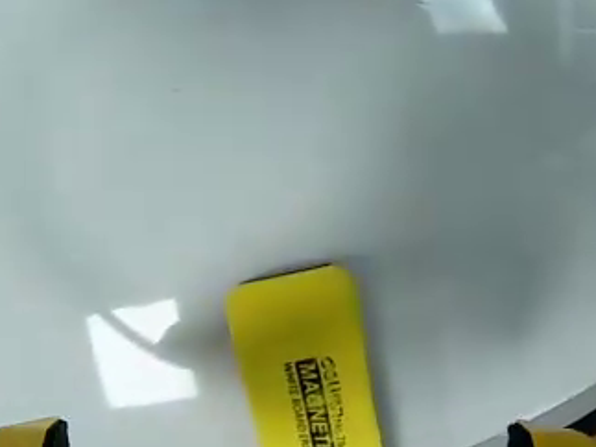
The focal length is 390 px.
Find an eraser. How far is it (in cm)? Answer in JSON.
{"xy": [305, 392], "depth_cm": 14.1}
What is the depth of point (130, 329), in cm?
16.6
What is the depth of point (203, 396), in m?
0.166
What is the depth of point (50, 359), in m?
0.165
